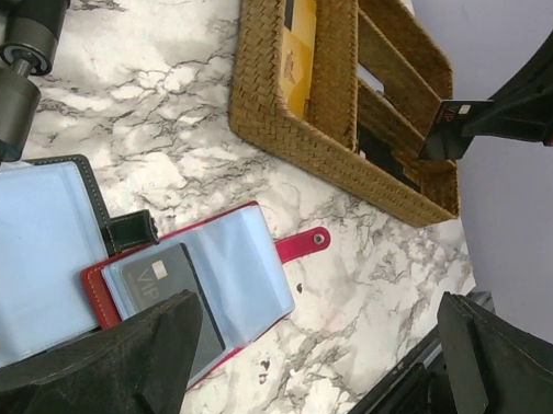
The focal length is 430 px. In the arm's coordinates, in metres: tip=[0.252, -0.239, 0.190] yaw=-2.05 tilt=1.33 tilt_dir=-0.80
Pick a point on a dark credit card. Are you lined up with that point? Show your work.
Dark credit card: pixel (162, 274)
Where the gripper would land if lowered straight down: (90, 334)
Error right in the picture ≈ 0.033 m
Error up in the picture ≈ 0.041 m
Picture right, in the arm's axes = (cos(yaw), sin(yaw)) = (cos(-2.05), sin(-2.05)) = (-0.461, -0.887)
Picture up, in the arm's axes = (-sin(yaw), cos(yaw)) = (0.887, -0.461)
Move = error right × picture right + error up × picture up = 0.033 × (-0.461, -0.887) + 0.041 × (0.887, -0.461) = (0.021, -0.048) m
New position = tip + move = (0.252, -0.239) + (0.021, -0.048) = (0.273, -0.287) m
Distance to move = √(0.021² + (-0.048)²) = 0.052 m
Lined up (within 0.02 m)? 0.052 ≥ 0.02, so no
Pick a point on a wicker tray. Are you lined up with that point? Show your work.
Wicker tray: pixel (368, 27)
Where the gripper would land if lowered straight down: (90, 334)
Error right in the picture ≈ 0.203 m
Error up in the picture ≈ 0.341 m
Picture right, in the arm's axes = (cos(yaw), sin(yaw)) = (cos(-2.05), sin(-2.05)) = (-0.461, -0.887)
Picture up, in the arm's axes = (-sin(yaw), cos(yaw)) = (0.887, -0.461)
Move = error right × picture right + error up × picture up = 0.203 × (-0.461, -0.887) + 0.341 × (0.887, -0.461) = (0.209, -0.337) m
New position = tip + move = (0.252, -0.239) + (0.209, -0.337) = (0.461, -0.576) m
Distance to move = √(0.209² + (-0.337)²) = 0.397 m
Lined up (within 0.02 m)? 0.397 ≥ 0.02, so no
